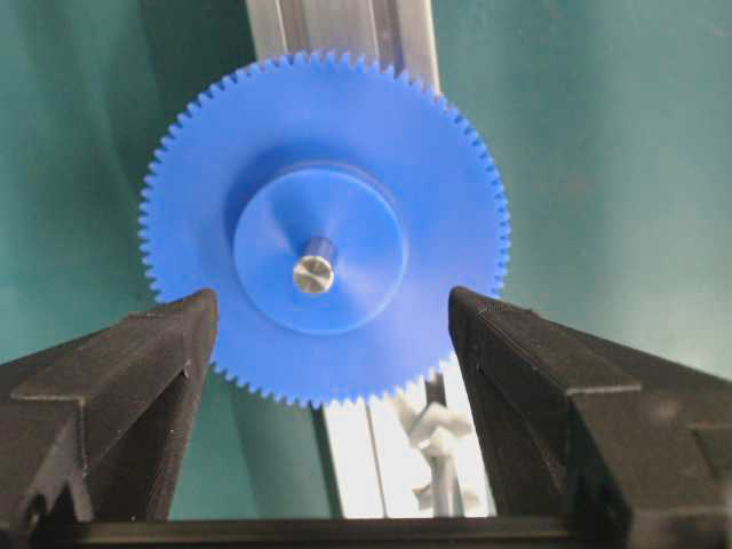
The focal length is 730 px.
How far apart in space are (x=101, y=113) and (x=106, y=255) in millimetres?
58

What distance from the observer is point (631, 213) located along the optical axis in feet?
0.929

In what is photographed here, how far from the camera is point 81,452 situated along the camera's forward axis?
3.75 inches

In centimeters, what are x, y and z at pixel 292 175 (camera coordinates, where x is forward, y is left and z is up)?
(20.1, 1.7, 2.6)

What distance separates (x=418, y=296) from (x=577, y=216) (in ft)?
0.320

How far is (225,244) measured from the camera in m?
0.216

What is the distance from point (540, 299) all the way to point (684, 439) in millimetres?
212

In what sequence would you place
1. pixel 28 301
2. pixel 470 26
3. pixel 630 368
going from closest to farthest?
pixel 630 368 → pixel 470 26 → pixel 28 301

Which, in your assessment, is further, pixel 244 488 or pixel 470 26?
pixel 244 488

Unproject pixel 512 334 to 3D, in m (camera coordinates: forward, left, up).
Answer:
(0.123, -0.027, -0.011)

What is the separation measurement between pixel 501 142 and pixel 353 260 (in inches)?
3.81

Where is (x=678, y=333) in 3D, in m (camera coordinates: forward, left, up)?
(0.299, -0.134, -0.026)

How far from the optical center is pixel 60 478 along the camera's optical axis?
0.090 meters

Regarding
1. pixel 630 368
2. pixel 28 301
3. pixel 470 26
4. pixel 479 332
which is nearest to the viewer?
pixel 630 368

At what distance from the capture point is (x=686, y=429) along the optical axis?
89 mm

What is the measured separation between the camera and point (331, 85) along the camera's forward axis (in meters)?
0.201

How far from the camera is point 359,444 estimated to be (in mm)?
292

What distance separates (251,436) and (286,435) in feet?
0.053

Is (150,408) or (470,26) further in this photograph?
(470,26)

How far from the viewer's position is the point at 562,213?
0.934 ft

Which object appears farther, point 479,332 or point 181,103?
point 181,103

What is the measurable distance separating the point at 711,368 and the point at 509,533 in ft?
0.829

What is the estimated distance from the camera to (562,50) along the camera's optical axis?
264 mm
